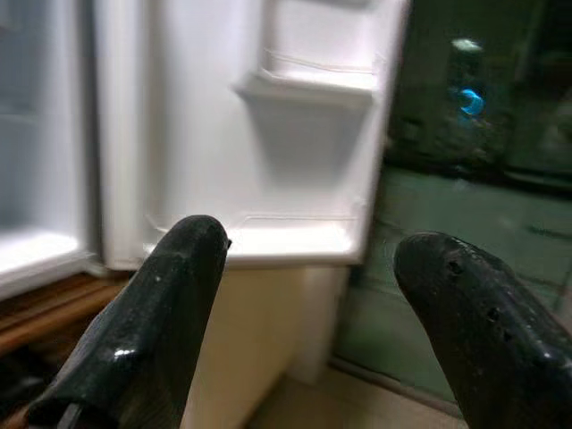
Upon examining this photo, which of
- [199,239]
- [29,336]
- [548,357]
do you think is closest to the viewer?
[548,357]

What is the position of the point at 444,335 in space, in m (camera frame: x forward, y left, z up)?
(0.079, -0.034, -0.027)

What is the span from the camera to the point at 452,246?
0.080 m

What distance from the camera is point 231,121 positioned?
0.454m

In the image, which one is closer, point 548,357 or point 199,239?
point 548,357

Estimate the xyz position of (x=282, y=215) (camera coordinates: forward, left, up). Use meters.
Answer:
(0.501, 0.005, -0.006)

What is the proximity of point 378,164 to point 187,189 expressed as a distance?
25.6 cm

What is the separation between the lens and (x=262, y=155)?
0.477 m

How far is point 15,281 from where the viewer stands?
411 millimetres

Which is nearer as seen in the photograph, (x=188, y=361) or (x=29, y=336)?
(x=188, y=361)

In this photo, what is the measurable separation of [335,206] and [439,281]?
0.439 meters

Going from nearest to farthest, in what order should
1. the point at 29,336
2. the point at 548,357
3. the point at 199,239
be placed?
the point at 548,357 → the point at 199,239 → the point at 29,336

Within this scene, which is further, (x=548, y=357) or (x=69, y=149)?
(x=69, y=149)

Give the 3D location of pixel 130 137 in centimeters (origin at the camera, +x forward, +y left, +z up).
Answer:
(41.9, 18.0, 8.6)

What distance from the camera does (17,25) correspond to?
44.5cm

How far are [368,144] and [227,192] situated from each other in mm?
200

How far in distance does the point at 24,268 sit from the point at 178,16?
338mm

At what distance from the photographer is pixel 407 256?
9.5cm

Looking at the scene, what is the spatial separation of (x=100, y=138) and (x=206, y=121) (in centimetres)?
13.0

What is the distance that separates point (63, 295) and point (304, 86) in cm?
38.9

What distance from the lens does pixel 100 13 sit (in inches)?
15.59

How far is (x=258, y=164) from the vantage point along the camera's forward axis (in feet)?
1.571

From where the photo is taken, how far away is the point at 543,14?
1.002m
